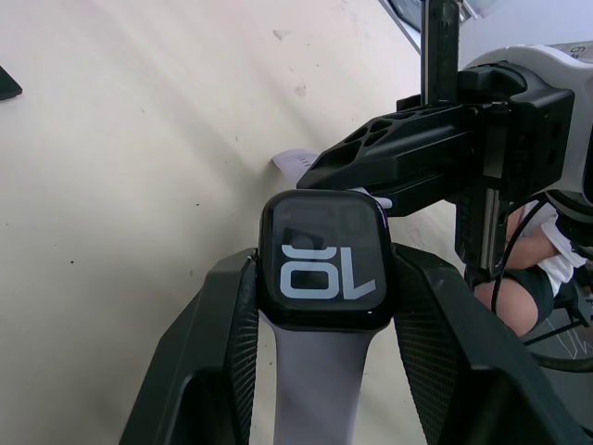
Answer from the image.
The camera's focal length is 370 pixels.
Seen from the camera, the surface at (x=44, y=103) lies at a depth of 13.6 centimeters.
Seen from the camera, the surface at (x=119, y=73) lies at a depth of 16.5 centimeters.
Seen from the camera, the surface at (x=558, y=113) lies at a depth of 12.7 centimeters.
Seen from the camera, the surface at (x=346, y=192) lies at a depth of 10.5 centimeters.
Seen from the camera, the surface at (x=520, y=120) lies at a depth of 12.3 centimeters.
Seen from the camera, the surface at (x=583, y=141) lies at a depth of 13.3 centimeters.
